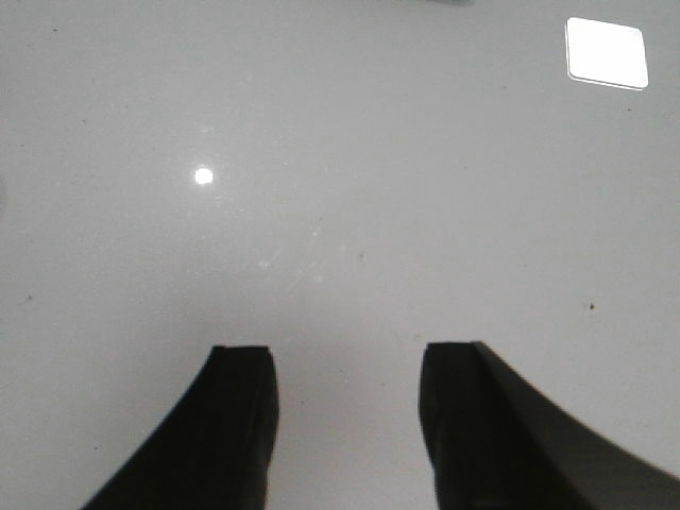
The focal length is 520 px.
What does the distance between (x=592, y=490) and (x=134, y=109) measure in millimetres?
379

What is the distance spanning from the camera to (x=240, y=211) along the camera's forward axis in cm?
34.8

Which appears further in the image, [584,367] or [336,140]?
[336,140]

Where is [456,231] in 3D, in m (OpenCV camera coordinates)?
(0.081, -0.008, 0.355)

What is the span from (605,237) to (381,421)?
200 mm

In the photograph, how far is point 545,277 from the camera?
13.58 inches

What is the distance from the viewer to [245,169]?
36.3 centimetres

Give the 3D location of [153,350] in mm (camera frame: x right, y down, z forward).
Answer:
(-106, 62, 306)

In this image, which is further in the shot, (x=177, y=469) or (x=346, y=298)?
(x=346, y=298)

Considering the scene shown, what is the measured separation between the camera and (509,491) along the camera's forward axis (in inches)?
2.93

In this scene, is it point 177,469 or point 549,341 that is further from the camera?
point 549,341

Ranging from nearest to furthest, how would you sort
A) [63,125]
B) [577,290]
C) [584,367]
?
[584,367], [577,290], [63,125]

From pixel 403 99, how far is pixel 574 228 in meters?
0.15

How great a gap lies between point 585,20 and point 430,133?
191 mm

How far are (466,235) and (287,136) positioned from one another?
5.70 inches

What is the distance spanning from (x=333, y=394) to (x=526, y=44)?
1.068 feet

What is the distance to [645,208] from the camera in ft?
1.23

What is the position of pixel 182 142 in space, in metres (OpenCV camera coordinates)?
(-0.108, -0.070, 0.368)

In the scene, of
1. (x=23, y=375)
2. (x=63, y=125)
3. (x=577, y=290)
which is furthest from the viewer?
(x=63, y=125)

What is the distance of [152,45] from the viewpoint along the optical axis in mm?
404

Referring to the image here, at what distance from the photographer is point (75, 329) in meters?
0.31

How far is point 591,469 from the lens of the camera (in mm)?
70

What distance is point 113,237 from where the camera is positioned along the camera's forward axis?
1.096 feet
